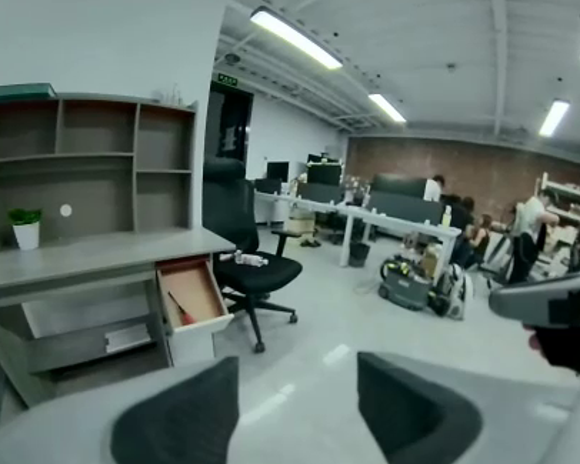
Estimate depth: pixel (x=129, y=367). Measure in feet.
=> 2.9
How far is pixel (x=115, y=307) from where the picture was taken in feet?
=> 2.8
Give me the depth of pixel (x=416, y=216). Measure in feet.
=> 6.8
